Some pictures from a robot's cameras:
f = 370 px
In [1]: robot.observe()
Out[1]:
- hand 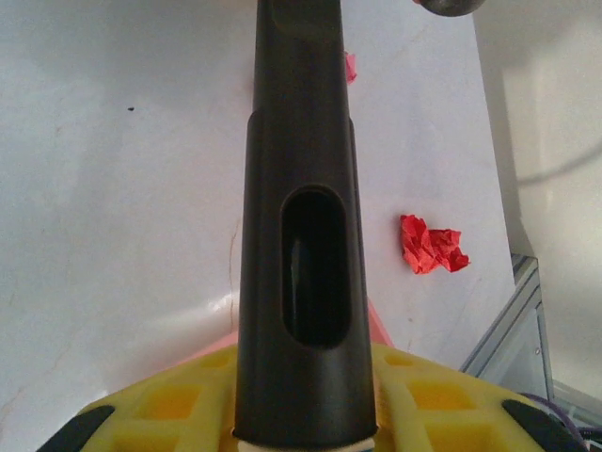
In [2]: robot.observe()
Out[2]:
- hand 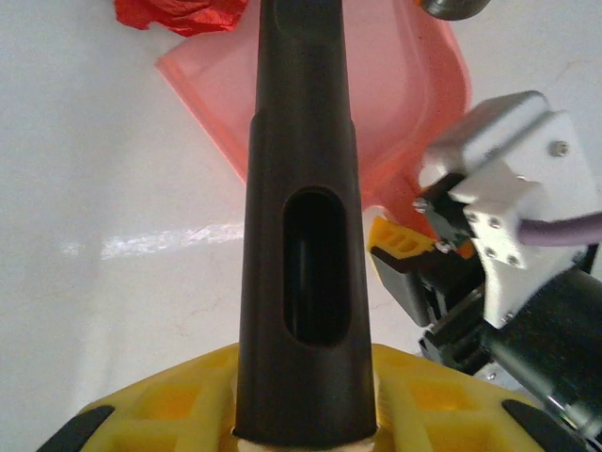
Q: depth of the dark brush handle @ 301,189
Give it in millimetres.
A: 70
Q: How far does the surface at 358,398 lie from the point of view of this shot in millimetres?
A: 64
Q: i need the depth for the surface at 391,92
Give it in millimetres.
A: 232
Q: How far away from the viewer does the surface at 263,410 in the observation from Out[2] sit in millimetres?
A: 61
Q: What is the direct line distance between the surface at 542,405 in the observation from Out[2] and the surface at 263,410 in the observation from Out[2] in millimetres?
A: 145
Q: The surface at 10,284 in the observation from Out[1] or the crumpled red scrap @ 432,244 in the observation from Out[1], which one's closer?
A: surface at 10,284 in the observation from Out[1]
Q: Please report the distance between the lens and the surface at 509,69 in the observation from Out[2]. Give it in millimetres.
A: 262
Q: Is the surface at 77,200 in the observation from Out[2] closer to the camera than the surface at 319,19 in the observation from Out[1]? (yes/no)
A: no
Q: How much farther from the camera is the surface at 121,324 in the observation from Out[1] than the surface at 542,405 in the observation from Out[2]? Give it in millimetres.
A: 23
